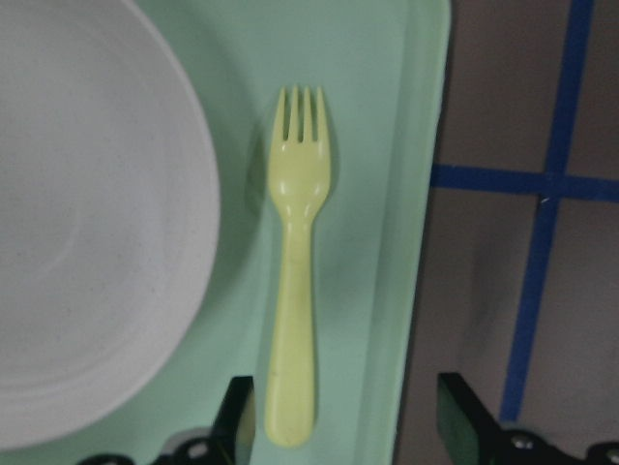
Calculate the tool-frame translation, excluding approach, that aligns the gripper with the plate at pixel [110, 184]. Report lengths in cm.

The in-plane displacement from the gripper axis to the plate at pixel [110, 184] amounts to 9.6 centimeters left and 7.5 centimeters up.

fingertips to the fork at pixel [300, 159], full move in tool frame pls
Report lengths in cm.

The fingertips will meet the fork at pixel [300, 159] after a gripper-frame move of 1.7 centimeters left, 8.5 centimeters up and 3.4 centimeters forward.

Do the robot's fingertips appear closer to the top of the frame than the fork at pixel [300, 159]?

No.

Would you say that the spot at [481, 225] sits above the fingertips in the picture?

Yes.

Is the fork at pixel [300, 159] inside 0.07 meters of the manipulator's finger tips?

No.

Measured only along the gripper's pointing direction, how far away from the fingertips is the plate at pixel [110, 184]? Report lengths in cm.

That'd be 3.4 centimeters.

